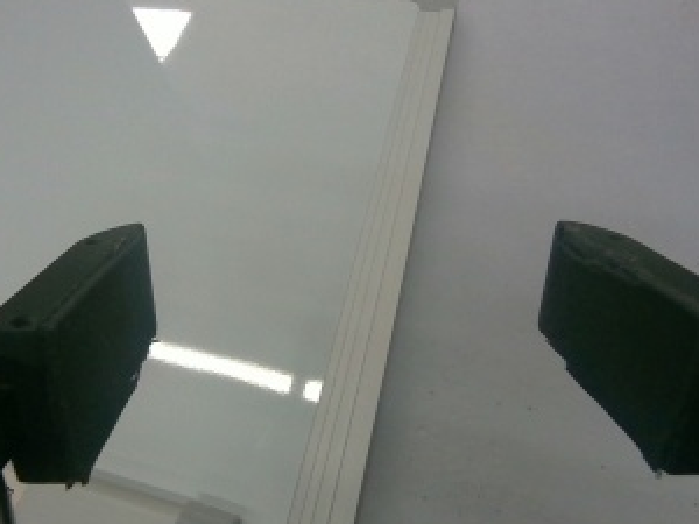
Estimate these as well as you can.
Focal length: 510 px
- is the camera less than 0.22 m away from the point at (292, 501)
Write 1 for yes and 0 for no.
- 1
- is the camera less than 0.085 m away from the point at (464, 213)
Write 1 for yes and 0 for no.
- 0
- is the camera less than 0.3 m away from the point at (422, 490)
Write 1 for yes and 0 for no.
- 1
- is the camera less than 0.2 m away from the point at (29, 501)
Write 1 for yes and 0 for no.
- 1
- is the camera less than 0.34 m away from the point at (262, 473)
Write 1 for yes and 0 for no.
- 1
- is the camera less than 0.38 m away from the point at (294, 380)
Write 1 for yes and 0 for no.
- 1
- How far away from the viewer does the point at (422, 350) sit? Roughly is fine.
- About 0.16 m.
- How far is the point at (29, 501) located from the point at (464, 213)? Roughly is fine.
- 0.16 m
